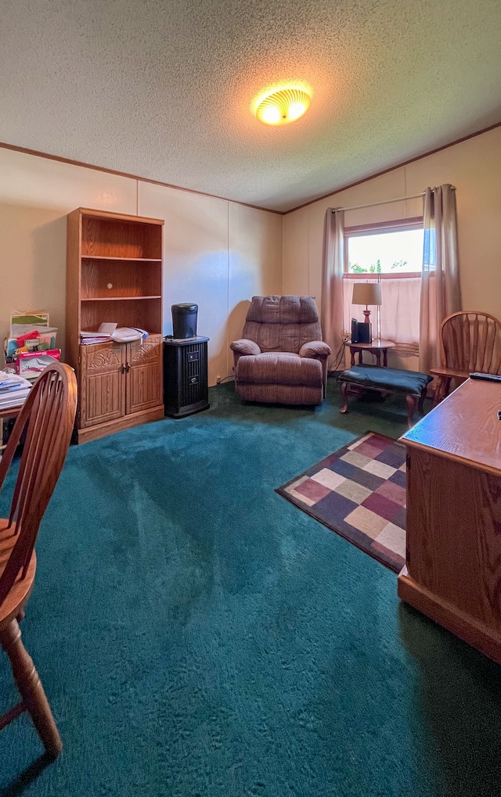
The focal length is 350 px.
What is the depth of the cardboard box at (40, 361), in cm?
252.8
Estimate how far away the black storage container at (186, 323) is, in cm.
337.3
